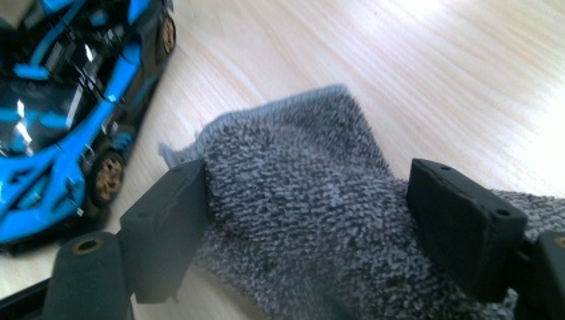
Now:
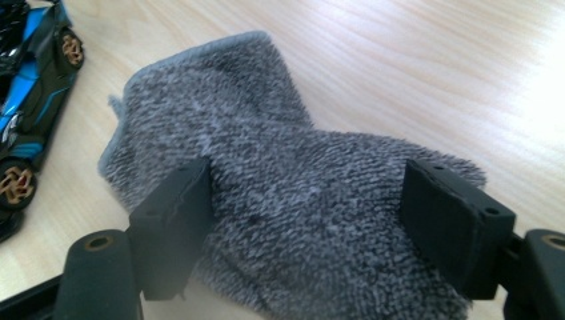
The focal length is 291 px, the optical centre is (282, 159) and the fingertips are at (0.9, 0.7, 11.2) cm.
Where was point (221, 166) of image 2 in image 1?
[360, 217]
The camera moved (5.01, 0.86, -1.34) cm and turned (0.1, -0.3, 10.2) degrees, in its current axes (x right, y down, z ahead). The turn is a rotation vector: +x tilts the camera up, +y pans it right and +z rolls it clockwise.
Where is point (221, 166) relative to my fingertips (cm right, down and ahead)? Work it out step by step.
Same point in image 1: (360, 217)
Lens distortion: small
With the camera's turn undone = (360, 217) rotated by (-0.1, 0.3, -10.2) degrees = (371, 203)
Shift in x = 371 - 221 = 150 px
Pixels from centre = 371 - 282 = 89 px
Depth = (focal length × move right - pixels from centre × move ahead) / shift = (291 × 5.01 - 89 × (-1.34)) / 150 = (1457.91 - (-119.26)) / 150 = 1577.17 / 150 = 10.5 cm
Right of the camera = (x - centre x) × depth / focal length = (221 - 282) × 10.5 / 291 = -2.2 cm
Down from the camera = (y - centre y) × depth / focal length = (166 - 159) × 10.5 / 291 = 0.3 cm
From the fingertips = (right, down, depth) - fingertips = (-2.2, 0.3, 10.5) - (0.9, 0.7, 11.2) = (-3.1, -0.4, -0.7) cm
Would closing now pinch that exact spot? maybe
